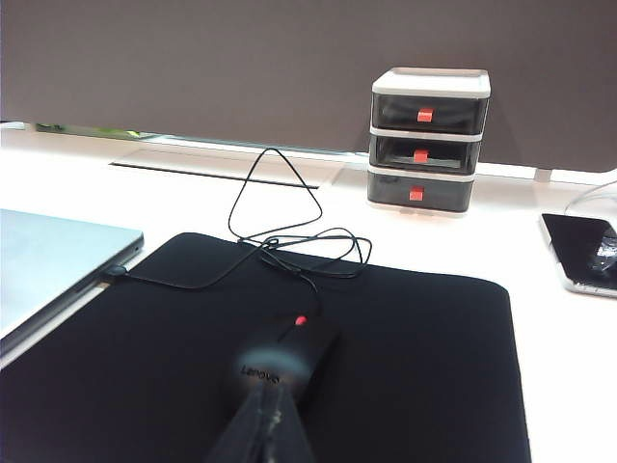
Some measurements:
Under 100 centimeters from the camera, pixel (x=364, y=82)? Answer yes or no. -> Yes.
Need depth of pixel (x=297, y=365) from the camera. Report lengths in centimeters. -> 28.6 centimeters.
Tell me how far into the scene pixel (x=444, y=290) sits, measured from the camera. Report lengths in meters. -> 0.401 meters.
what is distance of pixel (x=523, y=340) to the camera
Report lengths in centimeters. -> 34.9 centimeters.
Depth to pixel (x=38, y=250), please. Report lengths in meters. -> 0.440 meters.
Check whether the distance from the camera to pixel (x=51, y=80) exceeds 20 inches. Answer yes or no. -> Yes.
